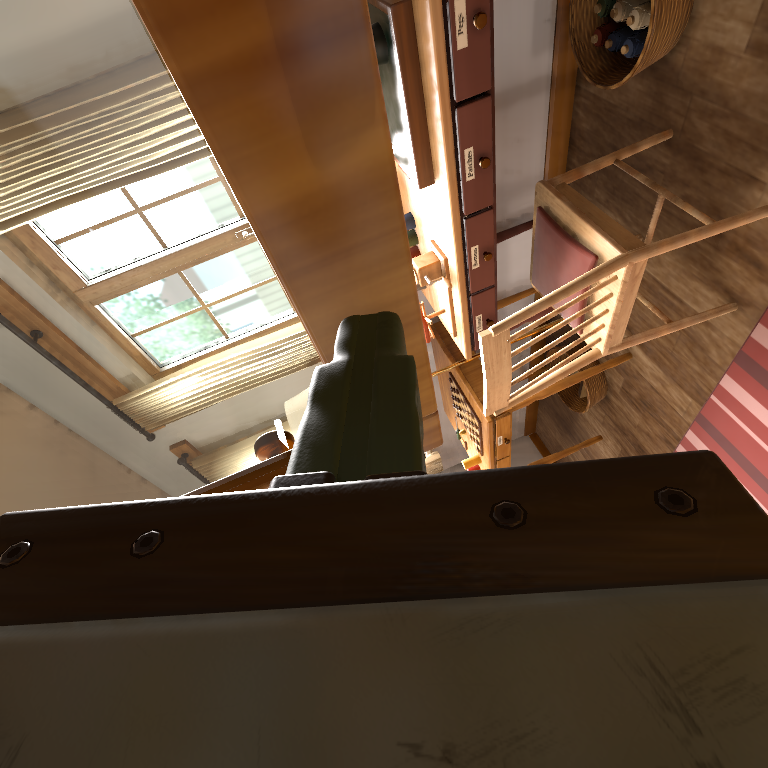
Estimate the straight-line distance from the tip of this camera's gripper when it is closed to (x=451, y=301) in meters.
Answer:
1.483

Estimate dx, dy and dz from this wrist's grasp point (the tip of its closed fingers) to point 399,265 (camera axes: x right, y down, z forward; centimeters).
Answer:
(0.9, -3.1, 2.1)

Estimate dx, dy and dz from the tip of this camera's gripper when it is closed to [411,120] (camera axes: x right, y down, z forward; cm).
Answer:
(7.2, -64.2, 96.8)

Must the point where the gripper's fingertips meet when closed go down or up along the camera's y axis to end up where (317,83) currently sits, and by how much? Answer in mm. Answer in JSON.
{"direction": "up", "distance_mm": 62}

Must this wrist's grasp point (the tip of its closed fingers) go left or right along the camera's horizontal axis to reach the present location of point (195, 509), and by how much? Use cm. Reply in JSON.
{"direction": "left", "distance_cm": 2.5}

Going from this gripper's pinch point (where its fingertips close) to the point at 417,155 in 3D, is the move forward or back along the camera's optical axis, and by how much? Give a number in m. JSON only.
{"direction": "forward", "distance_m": 1.039}

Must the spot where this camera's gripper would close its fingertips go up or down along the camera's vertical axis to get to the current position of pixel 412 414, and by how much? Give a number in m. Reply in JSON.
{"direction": "down", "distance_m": 0.022}

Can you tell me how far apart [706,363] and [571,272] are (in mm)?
754

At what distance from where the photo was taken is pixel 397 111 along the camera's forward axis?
1170 mm

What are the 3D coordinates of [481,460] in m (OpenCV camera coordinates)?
(0.539, 0.423, 2.481)

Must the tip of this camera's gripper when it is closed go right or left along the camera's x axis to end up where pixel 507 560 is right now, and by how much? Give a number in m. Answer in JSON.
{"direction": "right", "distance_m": 0.018}

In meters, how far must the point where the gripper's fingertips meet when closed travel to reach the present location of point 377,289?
0.035

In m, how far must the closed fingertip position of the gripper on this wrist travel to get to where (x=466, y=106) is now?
1.121

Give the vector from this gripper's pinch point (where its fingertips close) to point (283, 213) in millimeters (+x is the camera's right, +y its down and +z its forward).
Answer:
(-28, -38, -13)

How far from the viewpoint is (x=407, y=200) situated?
163.9 centimetres

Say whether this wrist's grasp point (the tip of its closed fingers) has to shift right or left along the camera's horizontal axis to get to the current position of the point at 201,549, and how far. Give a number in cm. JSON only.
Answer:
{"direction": "left", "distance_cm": 2.2}

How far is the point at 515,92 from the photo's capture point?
1.672m

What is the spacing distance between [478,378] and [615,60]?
1262mm

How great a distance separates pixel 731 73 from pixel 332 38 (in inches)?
61.67

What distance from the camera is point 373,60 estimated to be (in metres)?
0.116
